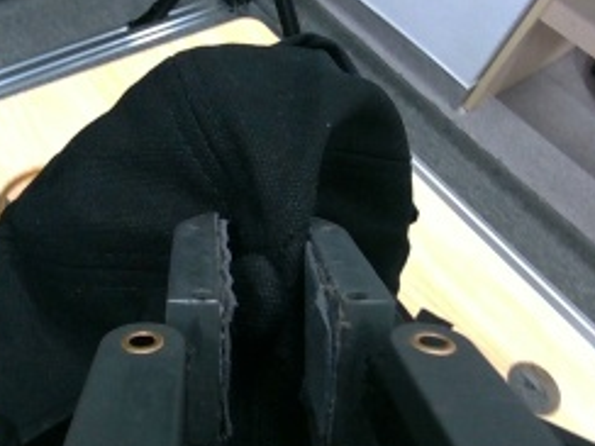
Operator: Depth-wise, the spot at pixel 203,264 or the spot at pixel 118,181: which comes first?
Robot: In the depth comparison of the spot at pixel 203,264 and the spot at pixel 118,181, the closer one is the spot at pixel 203,264.
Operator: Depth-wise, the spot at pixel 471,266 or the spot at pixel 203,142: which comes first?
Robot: In the depth comparison of the spot at pixel 471,266 and the spot at pixel 203,142, the closer one is the spot at pixel 203,142.
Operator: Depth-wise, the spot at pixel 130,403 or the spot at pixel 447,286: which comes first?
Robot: In the depth comparison of the spot at pixel 130,403 and the spot at pixel 447,286, the closer one is the spot at pixel 130,403.
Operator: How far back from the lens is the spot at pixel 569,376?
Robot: The camera's distance to the spot at pixel 569,376 comes out to 54.2 centimeters.
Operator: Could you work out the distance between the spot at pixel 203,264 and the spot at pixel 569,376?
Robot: A straight line from the spot at pixel 203,264 to the spot at pixel 569,376 would be 54.5 centimeters long.
